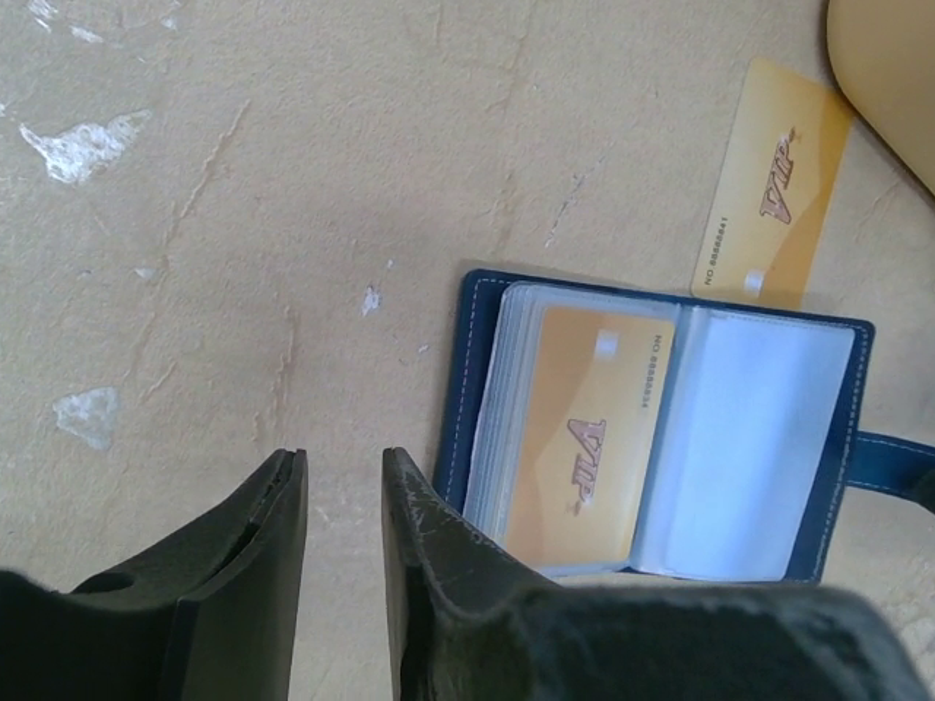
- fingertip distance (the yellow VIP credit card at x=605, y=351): 0.10 meters
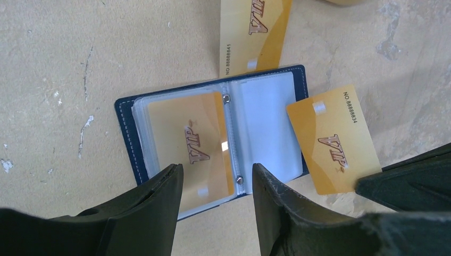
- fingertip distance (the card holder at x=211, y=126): 0.04 meters
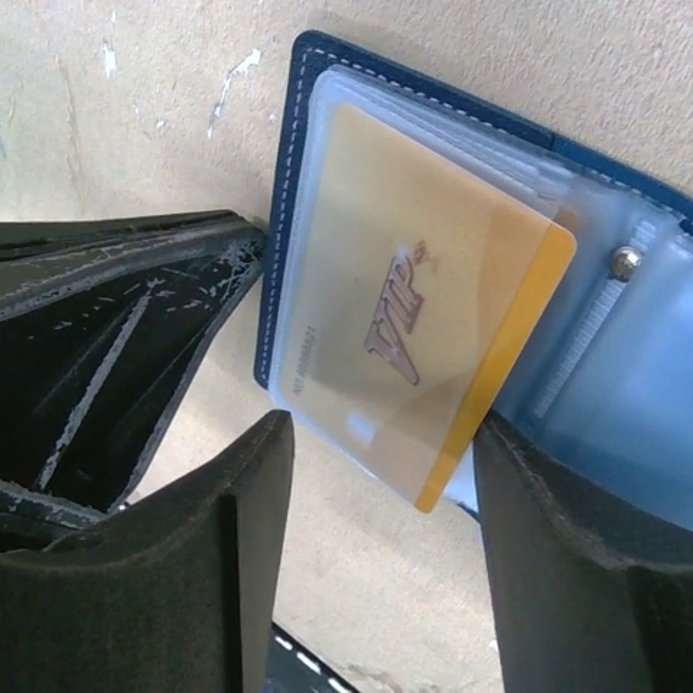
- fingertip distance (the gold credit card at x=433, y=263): 0.04 meters
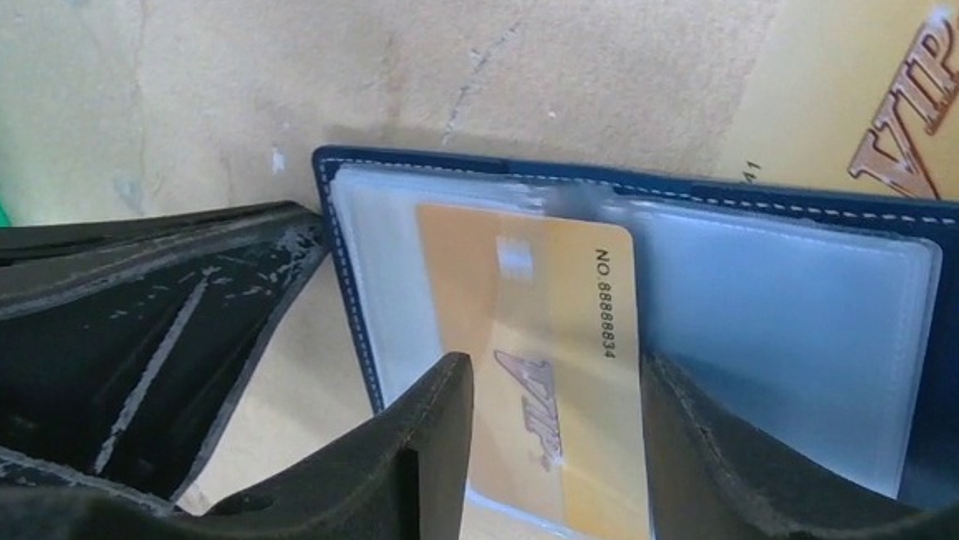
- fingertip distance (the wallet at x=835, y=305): 0.06 meters
